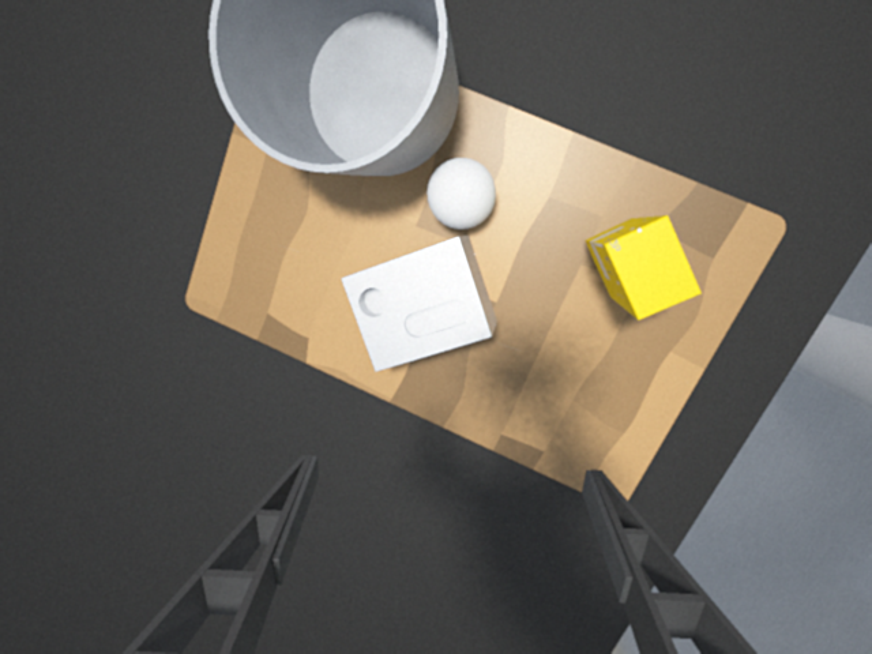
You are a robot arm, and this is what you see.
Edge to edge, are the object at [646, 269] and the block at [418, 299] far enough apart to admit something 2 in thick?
Yes
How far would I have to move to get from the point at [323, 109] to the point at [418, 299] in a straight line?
Around 7 in
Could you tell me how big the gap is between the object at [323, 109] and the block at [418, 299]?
Around 2 in
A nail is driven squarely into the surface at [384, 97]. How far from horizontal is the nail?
Around 90°
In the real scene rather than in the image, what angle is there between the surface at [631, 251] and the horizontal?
Around 0°
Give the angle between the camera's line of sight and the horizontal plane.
Around 75°
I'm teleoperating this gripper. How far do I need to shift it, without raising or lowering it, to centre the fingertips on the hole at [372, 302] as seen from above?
Around 4 in
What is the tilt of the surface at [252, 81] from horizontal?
Around 86°
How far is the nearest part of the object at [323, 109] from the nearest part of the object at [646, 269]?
Around 5 in
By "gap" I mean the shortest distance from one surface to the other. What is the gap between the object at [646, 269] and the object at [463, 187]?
Around 3 in
